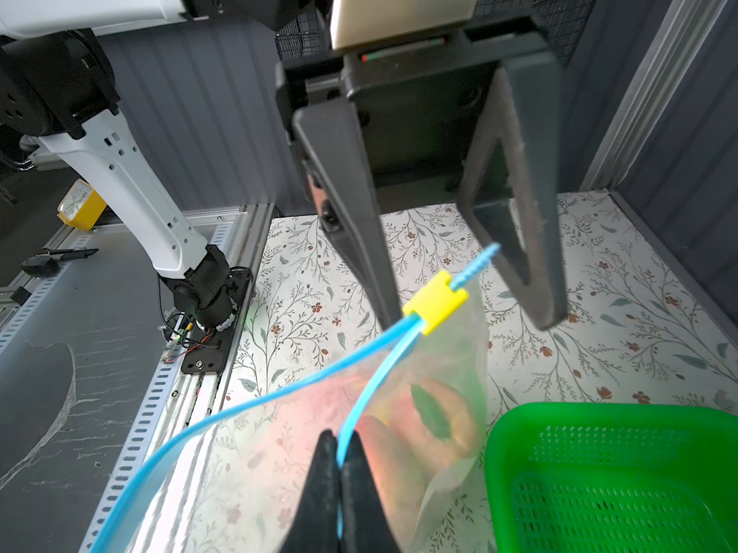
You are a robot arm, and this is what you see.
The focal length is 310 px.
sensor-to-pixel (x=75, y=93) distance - 257 millimeters
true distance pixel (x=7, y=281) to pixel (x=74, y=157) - 659 millimeters
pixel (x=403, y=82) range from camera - 107 millimeters
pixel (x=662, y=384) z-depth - 431 millimeters
